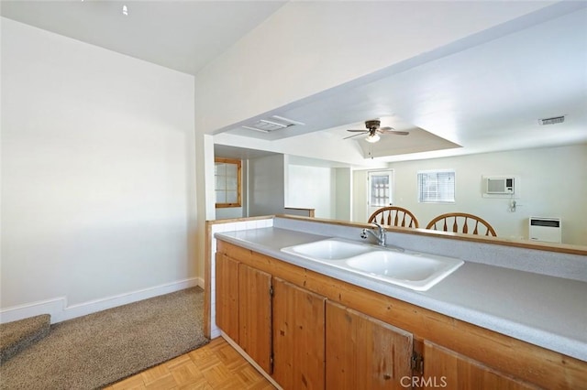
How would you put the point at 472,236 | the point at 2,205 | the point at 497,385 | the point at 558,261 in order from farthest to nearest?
the point at 2,205 → the point at 472,236 → the point at 558,261 → the point at 497,385

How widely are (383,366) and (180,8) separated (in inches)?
102

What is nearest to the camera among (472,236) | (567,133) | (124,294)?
(472,236)

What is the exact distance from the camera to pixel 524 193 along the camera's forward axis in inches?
188

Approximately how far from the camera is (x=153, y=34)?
2168 mm

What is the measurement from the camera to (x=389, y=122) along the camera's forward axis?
12.1 feet

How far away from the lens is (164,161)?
2.84 meters

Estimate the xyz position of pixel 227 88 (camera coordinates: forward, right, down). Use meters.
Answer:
(2.31, -0.64, -1.04)

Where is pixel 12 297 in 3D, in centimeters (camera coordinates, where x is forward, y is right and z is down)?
(207, -247, 90)

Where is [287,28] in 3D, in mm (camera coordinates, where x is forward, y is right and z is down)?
(1664, -42, -1173)

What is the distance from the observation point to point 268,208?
13.9 feet

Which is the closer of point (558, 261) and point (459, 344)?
point (459, 344)

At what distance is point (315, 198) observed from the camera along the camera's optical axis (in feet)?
20.9

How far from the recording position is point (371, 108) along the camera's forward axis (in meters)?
2.53

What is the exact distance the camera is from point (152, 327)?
2186mm

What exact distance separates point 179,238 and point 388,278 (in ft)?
8.91

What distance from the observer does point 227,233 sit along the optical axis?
2.03 m

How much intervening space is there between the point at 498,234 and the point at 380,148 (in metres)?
3.10

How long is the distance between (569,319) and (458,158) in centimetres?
589

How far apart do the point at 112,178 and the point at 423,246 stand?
2.97m

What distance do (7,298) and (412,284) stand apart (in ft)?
10.5

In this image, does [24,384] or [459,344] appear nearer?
[459,344]
